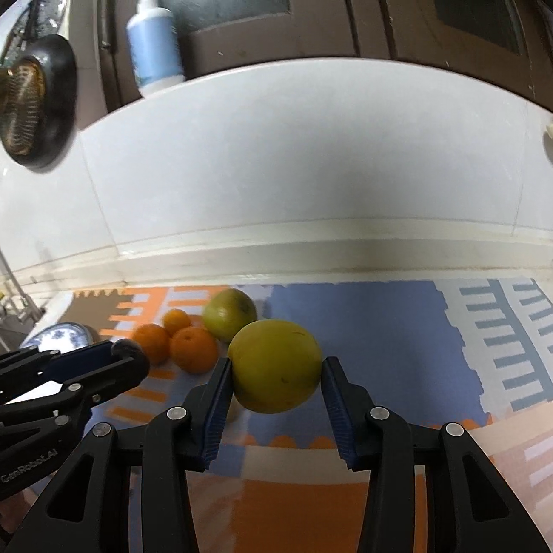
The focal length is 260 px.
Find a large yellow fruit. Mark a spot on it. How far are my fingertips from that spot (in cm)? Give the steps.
Where the fingertips would meet: pixel (279, 365), depth ≈ 12.9 cm
Large yellow fruit: pixel (274, 356), depth ≈ 11.2 cm
Ahead = object depth − fingertip depth = 11.2 − 12.9 = -1.7 cm
Right of the fingertips ≈ -0.2 cm
Down from the fingertips ≈ -0.9 cm
Total distance = √(ahead² + right² + down²) = √((-1.7)² + (-0.2)² + (-0.9)²) = 1.9 cm
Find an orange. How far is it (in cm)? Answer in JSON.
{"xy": [194, 350], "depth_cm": 20.2}
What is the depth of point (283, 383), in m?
0.11
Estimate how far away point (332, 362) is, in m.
0.11
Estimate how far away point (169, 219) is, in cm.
30.9
